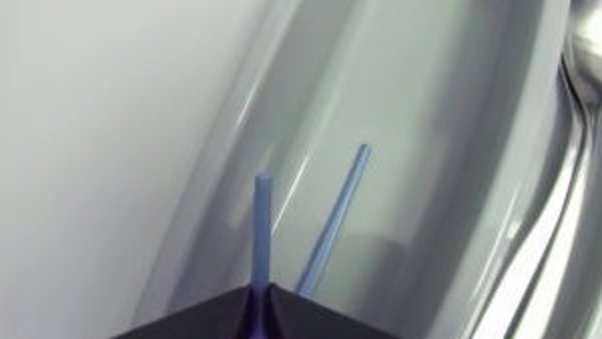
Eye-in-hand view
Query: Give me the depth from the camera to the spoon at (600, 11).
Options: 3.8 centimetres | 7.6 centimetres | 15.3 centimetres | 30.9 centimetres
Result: 15.3 centimetres
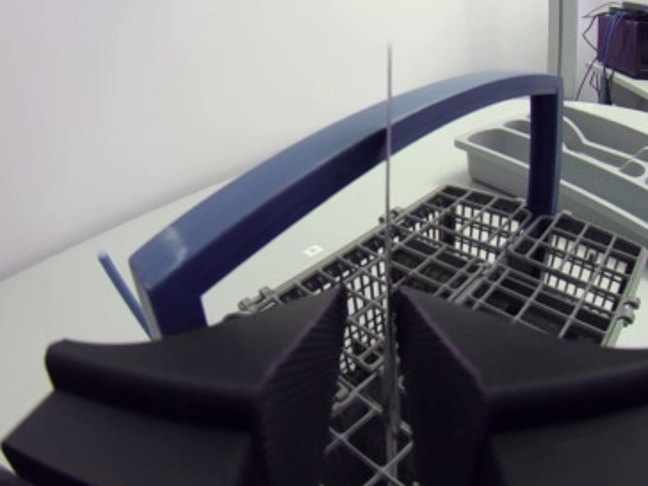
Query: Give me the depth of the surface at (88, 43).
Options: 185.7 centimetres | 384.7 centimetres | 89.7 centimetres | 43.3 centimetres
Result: 43.3 centimetres
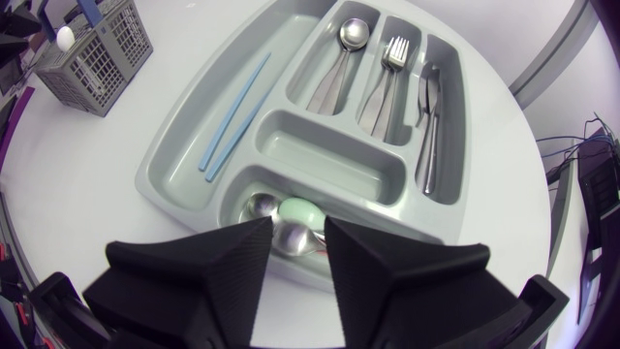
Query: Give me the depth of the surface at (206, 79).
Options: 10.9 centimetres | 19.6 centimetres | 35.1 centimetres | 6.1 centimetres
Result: 19.6 centimetres
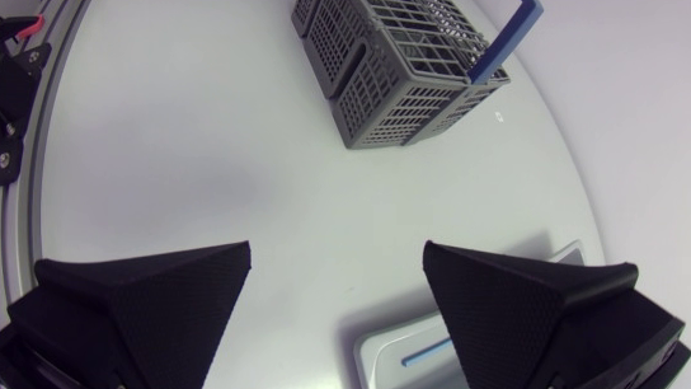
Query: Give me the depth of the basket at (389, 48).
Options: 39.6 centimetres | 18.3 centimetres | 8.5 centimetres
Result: 18.3 centimetres
